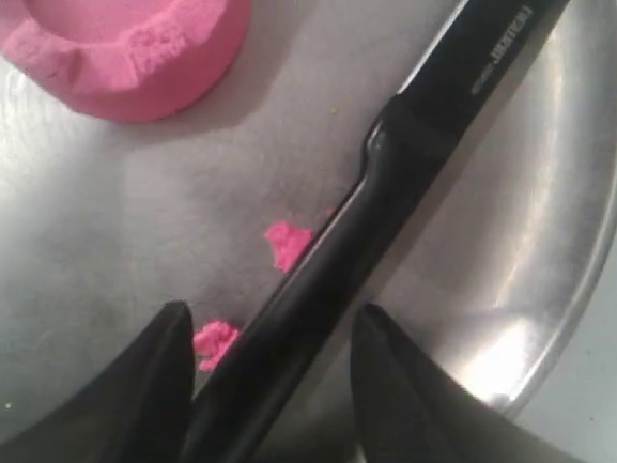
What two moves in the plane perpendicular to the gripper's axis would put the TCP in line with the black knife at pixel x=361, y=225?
1.9 cm to the right / 3.1 cm up.
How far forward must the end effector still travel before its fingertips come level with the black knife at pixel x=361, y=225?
1.6 cm.
